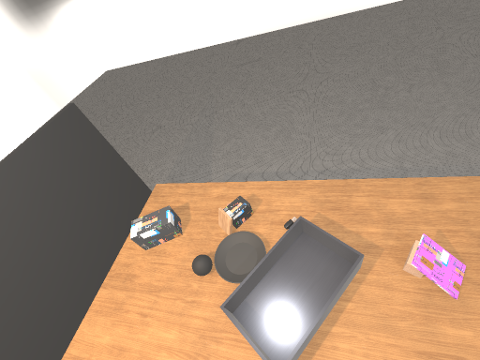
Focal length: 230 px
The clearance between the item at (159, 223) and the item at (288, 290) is 291 millimetres.
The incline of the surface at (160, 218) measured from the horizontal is 0 degrees.
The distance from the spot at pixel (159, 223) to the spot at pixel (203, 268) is 205 millimetres.
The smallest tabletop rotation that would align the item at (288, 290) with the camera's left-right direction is 44 degrees.
